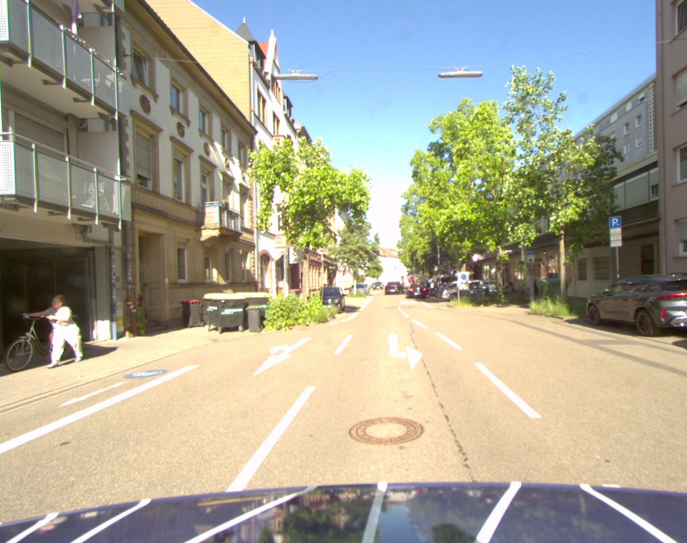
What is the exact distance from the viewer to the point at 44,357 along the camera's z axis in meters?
9.05

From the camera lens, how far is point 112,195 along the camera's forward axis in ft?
35.3

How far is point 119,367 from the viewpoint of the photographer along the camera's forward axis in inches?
371

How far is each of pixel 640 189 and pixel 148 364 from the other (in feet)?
75.4

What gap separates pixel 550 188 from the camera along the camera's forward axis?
17869 mm

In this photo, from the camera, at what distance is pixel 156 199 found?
14.9 m

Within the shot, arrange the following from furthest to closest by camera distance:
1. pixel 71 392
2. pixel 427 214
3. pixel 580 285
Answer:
pixel 427 214 → pixel 580 285 → pixel 71 392

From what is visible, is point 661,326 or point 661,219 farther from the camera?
point 661,219

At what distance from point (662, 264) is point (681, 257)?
0.77 metres

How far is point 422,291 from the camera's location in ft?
113

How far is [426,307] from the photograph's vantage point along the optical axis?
2384 centimetres

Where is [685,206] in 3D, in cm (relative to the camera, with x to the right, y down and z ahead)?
(1265, -239, 1336)

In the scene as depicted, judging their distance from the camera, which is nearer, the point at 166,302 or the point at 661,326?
the point at 661,326

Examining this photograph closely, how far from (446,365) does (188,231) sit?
12960 millimetres

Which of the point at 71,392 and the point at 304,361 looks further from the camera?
the point at 304,361

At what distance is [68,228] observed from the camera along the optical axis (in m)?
10.9

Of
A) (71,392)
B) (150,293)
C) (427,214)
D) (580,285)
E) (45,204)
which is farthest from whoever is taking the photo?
(427,214)

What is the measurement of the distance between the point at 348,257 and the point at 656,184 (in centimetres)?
2642

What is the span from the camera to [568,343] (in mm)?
9593

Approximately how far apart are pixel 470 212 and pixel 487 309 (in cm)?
542

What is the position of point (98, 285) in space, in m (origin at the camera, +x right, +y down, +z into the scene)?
(-6.99, 0.44, 12.25)

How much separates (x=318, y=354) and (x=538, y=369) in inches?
197

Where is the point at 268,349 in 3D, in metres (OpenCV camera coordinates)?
(-1.93, 2.13, 10.88)
